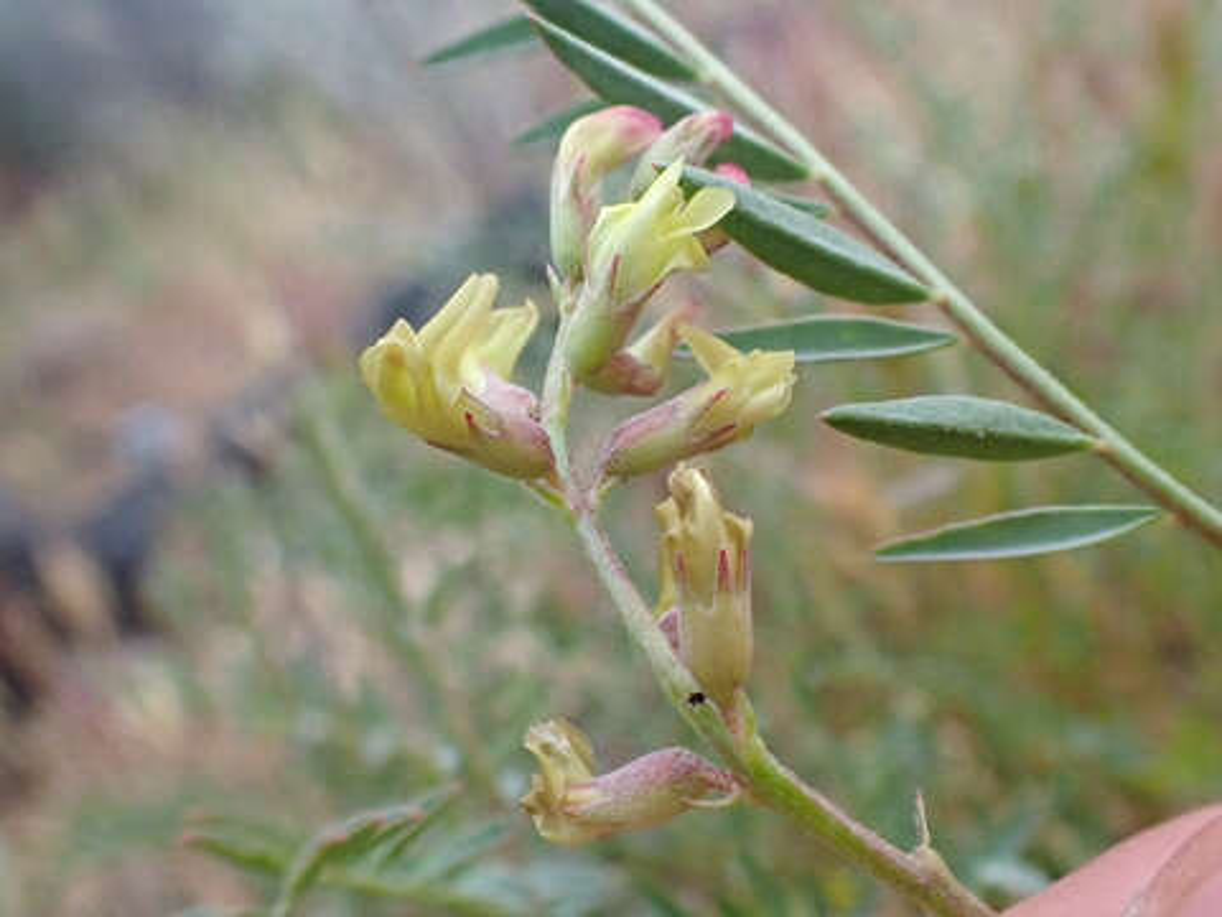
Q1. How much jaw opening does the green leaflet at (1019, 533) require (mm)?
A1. 2 millimetres

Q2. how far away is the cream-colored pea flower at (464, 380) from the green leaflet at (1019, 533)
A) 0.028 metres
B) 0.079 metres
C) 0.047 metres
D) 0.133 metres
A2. A)

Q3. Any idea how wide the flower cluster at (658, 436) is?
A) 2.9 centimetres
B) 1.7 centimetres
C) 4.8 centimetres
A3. B)

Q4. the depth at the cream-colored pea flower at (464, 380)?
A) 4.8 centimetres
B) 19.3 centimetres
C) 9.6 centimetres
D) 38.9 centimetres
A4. C)

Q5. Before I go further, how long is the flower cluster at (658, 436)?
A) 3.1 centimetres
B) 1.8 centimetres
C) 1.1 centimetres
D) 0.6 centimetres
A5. A)

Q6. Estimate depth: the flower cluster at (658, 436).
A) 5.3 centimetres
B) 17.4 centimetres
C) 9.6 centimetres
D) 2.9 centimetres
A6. C)

